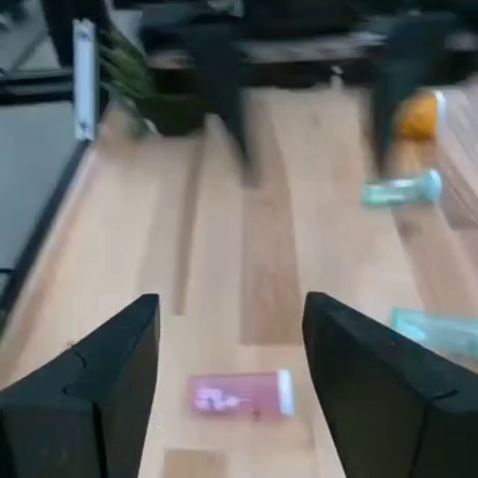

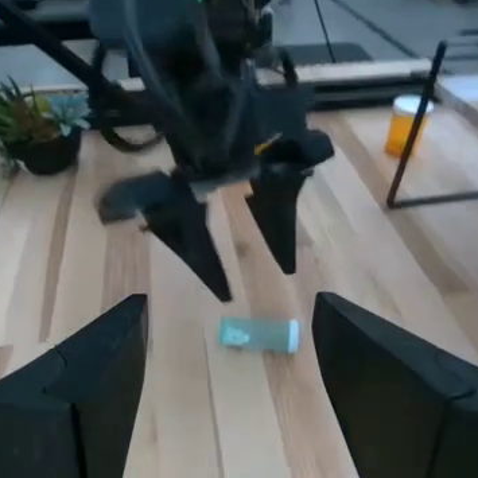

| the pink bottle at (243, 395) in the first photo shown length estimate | 6.5cm. |
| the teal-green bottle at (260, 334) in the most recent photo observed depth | 35.5cm. |
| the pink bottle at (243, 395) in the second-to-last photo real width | 2.7cm. |
